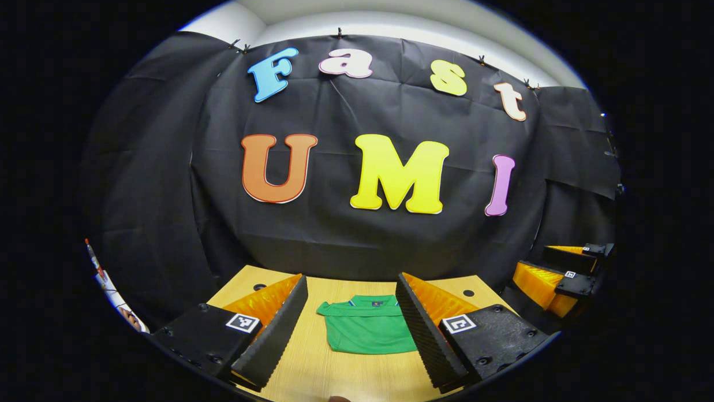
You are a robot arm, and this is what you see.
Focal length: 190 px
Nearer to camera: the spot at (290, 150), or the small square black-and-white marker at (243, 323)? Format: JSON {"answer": "small square black-and-white marker at (243, 323)"}
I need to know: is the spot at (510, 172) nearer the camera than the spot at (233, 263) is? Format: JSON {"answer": true}
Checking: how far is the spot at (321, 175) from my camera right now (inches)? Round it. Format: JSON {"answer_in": 20}
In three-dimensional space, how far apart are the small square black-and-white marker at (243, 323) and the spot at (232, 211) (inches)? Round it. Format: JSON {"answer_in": 24}
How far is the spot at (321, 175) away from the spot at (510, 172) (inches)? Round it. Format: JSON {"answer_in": 26}
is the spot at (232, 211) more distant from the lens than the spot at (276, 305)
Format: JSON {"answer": true}
